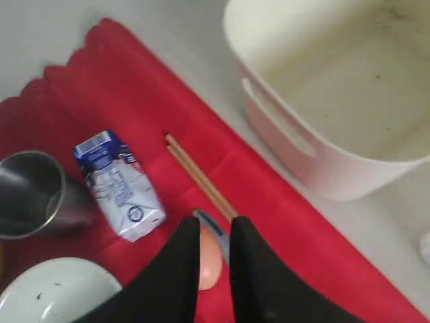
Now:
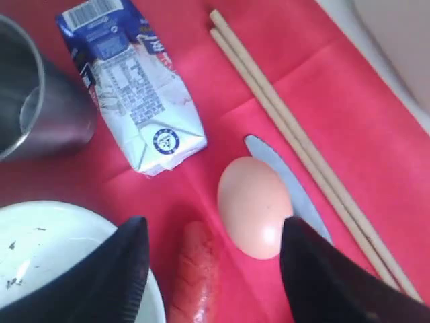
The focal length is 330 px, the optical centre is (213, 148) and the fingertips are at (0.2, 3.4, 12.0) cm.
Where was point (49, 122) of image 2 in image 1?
[65, 210]
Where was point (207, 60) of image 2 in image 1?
[165, 164]
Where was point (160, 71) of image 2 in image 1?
[132, 173]
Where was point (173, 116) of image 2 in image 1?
[140, 198]
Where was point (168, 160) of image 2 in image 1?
[137, 225]
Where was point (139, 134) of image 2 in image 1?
[119, 211]
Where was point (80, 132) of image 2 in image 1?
[84, 216]
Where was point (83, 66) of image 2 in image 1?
[87, 175]
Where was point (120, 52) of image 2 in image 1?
[108, 165]
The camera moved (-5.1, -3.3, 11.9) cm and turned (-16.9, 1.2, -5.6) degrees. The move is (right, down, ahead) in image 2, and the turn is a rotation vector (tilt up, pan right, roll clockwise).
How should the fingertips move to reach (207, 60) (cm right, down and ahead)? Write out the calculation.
Match in image 1: (165, 164)
Lens distortion: small
Without the rotation = (165, 164) rotated by (16.9, -1.2, 5.6) degrees = (160, 60)
Disparity in x = 160 − 207 = -47 px
Pixels from centre = 160 − 213 = -53 px
Depth = (focal length × move right − pixels from centre × move ahead) / disparity = (330 × (-5.1) − (-53) × 11.9) / (-47) = (-1683 − (-630.7)) / (-47) = -1052.3 / (-47) = 22.4 cm
Right of the camera = (x − centre x) × depth / focal length = (207 − 213) × 22.4 / 330 = -0.4 cm
Down from the camera = (y − centre y) × depth / focal length = (60 − 148) × 22.4 / 330 = -6.0 cm
From the fingertips = (right, down, depth) − fingertips = (-0.4, -6.0, 22.4) − (0.2, 3.4, 12.0) = (-0.6, -9.4, 10.4) cm
Between the fingers? no
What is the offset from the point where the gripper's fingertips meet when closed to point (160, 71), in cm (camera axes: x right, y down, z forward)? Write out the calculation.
Match in image 1: (132, 173)
Lens distortion: small
Without the rotation = (132, 173) rotated by (16.9, -1.2, 5.6) degrees = (125, 66)
Disparity in x = 125 − 160 = -35 px
Pixels from centre = 125 − 213 = -88 px
Depth = (focal length × move right − pixels from centre × move ahead) / disparity = (330 × (-5.1) − (-88) × 11.9) / (-35) = (-1683 − (-1047.2)) / (-35) = -635.8 / (-35) = 18.2 cm
Right of the camera = (x − centre x) × depth / focal length = (160 − 213) × 18.2 / 330 = -2.9 cm
Down from the camera = (y − centre y) × depth / focal length = (71 − 148) × 18.2 / 330 = -4.2 cm
From the fingertips = (right, down, depth) − fingertips = (-2.9, -4.2, 18.2) − (0.2, 3.4, 12.0) = (-3.1, -7.6, 6.2) cm
Between the fingers? no
